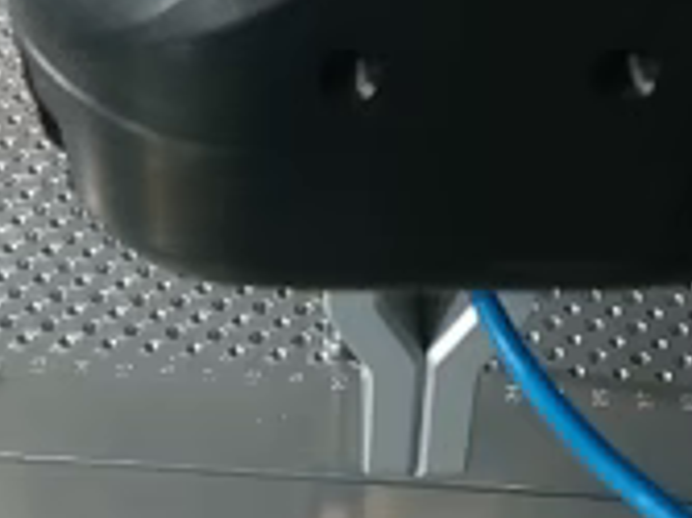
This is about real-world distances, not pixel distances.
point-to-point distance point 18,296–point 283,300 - 5 inches.
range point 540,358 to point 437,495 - 4 inches.
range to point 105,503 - 21 inches.
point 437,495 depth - 21 inches.
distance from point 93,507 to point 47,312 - 5 inches.
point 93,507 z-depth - 21 inches.
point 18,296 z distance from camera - 24 inches.
